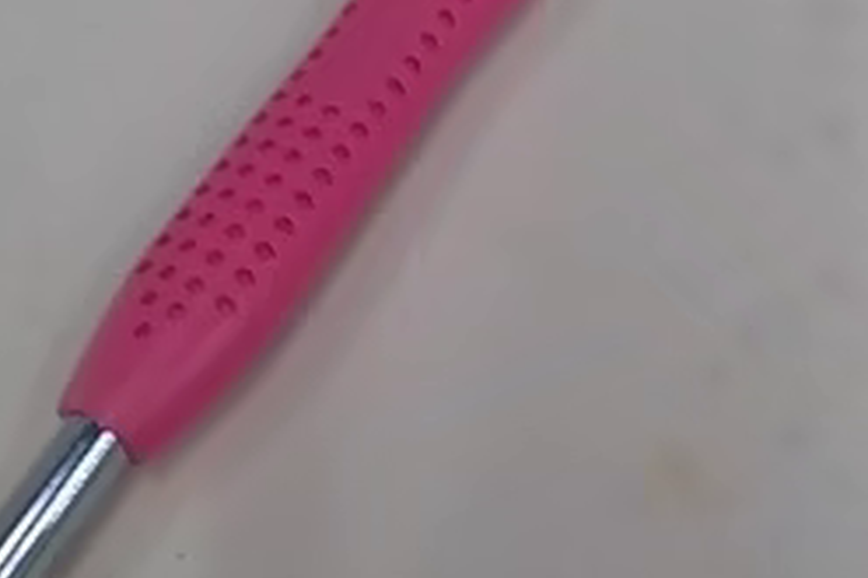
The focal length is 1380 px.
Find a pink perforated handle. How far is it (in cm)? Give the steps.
Location: (267, 215)
Opposite edges: (249, 126), (363, 213)
Apparent size = √((363 - 249)² + (213 - 126)²) = 143 px
Actual size ≈ 2.0 cm
Depth = focal length × actual size / apparent size = 1380 × 2.0 / 143 = 19.3 cm
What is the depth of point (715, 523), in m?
0.17
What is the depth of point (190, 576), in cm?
16.9
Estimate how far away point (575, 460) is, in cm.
17.3
